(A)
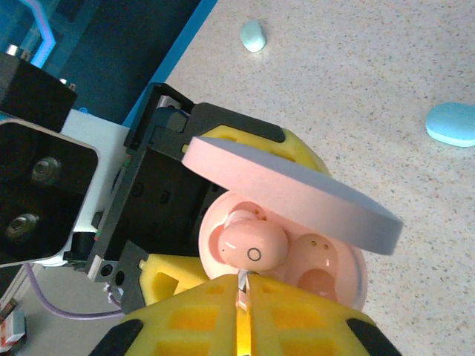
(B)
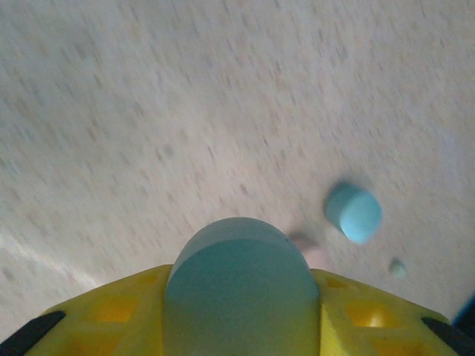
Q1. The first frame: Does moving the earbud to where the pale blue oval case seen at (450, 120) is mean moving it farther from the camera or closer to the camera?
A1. farther

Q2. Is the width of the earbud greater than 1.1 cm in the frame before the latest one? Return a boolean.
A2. true

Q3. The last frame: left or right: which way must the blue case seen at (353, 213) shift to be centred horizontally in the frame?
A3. left

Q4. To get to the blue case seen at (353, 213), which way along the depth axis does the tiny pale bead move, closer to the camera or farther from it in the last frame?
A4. closer

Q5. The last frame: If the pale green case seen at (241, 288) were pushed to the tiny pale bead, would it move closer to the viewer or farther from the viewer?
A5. farther

